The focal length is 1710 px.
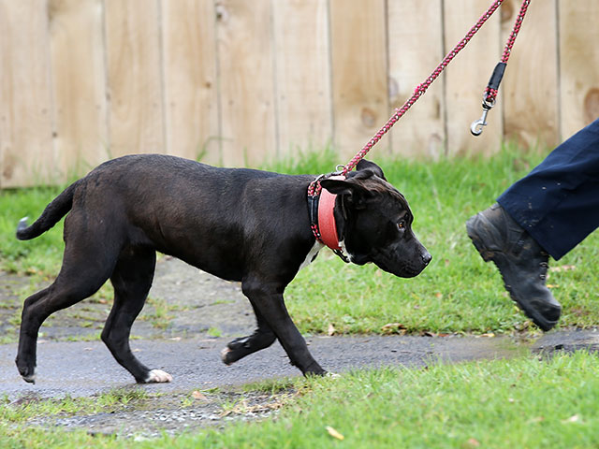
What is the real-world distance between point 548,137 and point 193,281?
10.9 feet

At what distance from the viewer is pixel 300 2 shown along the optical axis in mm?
13961

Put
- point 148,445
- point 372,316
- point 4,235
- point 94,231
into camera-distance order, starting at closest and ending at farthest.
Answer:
point 148,445 → point 94,231 → point 372,316 → point 4,235

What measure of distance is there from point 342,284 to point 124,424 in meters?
4.64

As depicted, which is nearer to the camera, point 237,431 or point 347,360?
point 237,431

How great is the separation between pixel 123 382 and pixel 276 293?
4.07 ft

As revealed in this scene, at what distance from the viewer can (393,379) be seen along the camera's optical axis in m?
6.90

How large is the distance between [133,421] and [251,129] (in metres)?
7.51

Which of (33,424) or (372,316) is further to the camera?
(372,316)

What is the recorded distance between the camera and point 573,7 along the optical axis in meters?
13.6

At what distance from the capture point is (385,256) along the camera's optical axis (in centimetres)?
799

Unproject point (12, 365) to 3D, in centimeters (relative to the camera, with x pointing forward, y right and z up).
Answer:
(918, -154, -76)

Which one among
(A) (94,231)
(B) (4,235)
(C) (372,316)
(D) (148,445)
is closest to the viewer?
(D) (148,445)

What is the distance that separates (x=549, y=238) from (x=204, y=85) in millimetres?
6341

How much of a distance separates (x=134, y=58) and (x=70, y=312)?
3324mm

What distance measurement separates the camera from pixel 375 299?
1070 cm

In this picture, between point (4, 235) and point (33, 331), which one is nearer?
point (33, 331)

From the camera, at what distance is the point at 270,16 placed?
14.0 meters

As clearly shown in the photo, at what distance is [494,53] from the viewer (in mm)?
13758

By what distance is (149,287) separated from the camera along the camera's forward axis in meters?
8.80

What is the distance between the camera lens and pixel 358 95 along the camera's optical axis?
14.1 m

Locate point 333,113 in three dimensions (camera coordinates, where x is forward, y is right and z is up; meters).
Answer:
(14.12, 0.28, 0.92)

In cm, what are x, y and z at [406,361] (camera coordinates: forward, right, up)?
(858, 54, -69)
